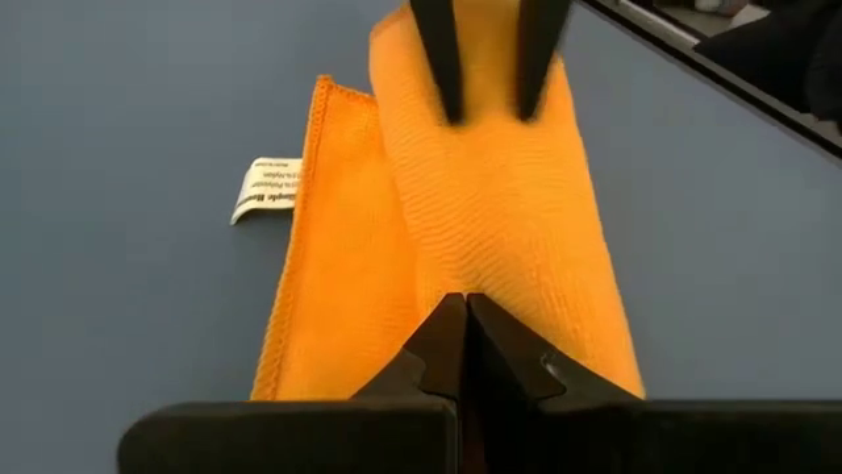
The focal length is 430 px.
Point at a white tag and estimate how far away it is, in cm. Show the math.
Position in the image: (267, 188)
Opposite edges: (241, 187), (296, 197)
Span in pixels = sqrt((296 - 241)^2 + (197 - 187)^2) = 56 px
True span ≈ 2.1 cm
Distance = focal length * true span / span in pixels = 430 * 2.1 / 56 = 16.1 cm
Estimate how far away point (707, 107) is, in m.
0.193
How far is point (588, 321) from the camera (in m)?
0.104
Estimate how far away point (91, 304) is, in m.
0.132
